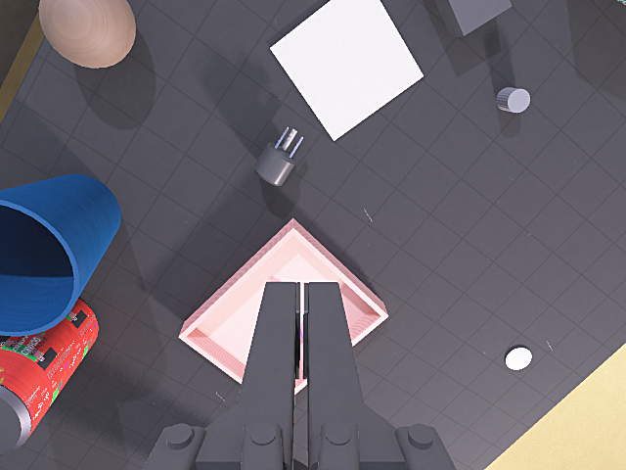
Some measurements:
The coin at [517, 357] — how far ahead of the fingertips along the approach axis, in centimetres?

23.3

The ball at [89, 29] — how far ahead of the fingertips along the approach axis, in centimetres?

18.2

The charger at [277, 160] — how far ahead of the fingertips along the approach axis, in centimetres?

20.1

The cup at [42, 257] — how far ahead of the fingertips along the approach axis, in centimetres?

19.3

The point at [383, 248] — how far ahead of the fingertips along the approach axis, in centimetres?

23.6

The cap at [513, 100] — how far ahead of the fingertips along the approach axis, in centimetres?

22.4

